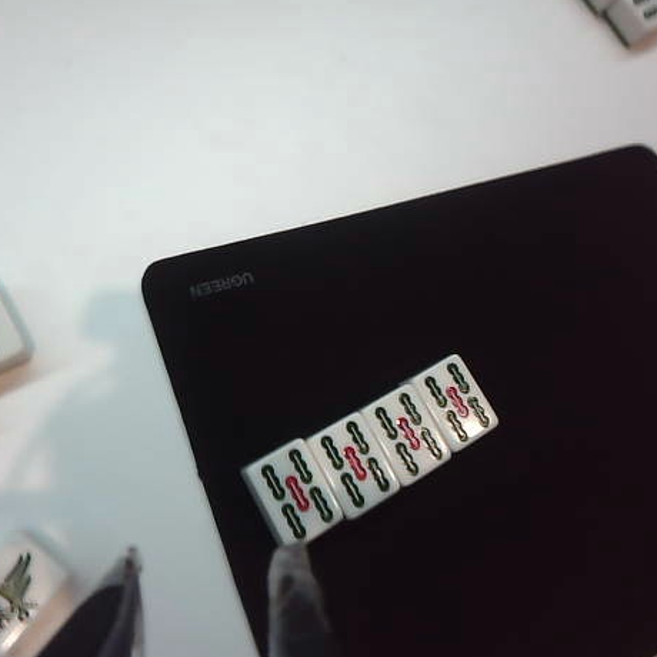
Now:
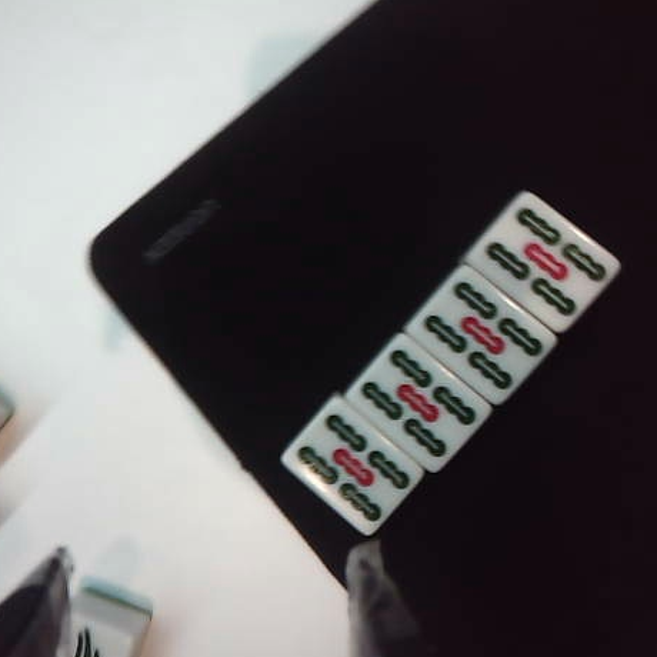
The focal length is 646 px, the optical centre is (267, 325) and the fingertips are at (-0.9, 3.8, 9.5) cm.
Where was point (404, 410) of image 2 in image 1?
[344, 465]
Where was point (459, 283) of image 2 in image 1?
[403, 393]
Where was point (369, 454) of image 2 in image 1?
[311, 488]
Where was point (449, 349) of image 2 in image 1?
[386, 434]
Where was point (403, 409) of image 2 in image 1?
[344, 464]
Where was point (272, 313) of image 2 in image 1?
[266, 368]
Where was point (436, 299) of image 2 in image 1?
[386, 397]
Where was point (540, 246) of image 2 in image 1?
[456, 391]
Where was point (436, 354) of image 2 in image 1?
[376, 434]
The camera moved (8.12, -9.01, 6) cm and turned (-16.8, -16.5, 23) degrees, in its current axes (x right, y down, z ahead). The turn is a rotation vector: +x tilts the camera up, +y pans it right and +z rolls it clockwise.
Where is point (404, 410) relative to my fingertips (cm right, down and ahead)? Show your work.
Match in image 1: (344, 465)
Lens distortion: small
With the camera's turn undone = (344, 465) rotated by (16.8, 16.5, -23) degrees = (554, 197)
Shift in y = 197 - 410 = -213 px
Pixels from centre = 197 - 325 = -128 px
Depth = (focal length · move down - pixels from centre · move ahead) / shift = (646 · (-9.01) - (-128) · 6) / (-213) = (-5820.46 - (-768)) / (-213) = -5052.46 / (-213) = 23.7 cm
Right of the camera = (x - centre x) · depth / focal length = (404 - 267) · 23.7 / 646 = 5.0 cm
Down from the camera = (y - centre y) · depth / focal length = (410 - 325) · 23.7 / 646 = 3.1 cm
Offset = (right, down, depth) - fingertips = (5.0, 3.1, 23.7) - (-0.9, 3.8, 9.5) = (5.9, -0.7, 14.2) cm
Is that point where the fingertips would close? no
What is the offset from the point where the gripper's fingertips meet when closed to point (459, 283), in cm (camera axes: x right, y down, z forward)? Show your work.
Match in image 1: (403, 393)
Lens distortion: small
With the camera's turn undone = (403, 393) rotated by (16.8, 16.5, -23) degrees = (597, 94)
Shift in y = 94 - 283 = -189 px
Pixels from centre = 94 - 325 = -231 px
Depth = (focal length · move down - pixels from centre · move ahead) / shift = (646 · (-9.01) - (-231) · 6) / (-189) = (-5820.46 - (-1386)) / (-189) = -4434.46 / (-189) = 23.5 cm
Right of the camera = (x - centre x) · depth / focal length = (459 - 267) · 23.5 / 646 = 7.0 cm
Down from the camera = (y - centre y) · depth / focal length = (283 - 325) · 23.5 / 646 = -1.5 cm
Offset = (right, down, depth) - fingertips = (7.0, -1.5, 23.5) - (-0.9, 3.8, 9.5) = (7.9, -5.3, 14.0) cm
Is that point where the fingertips would close? no
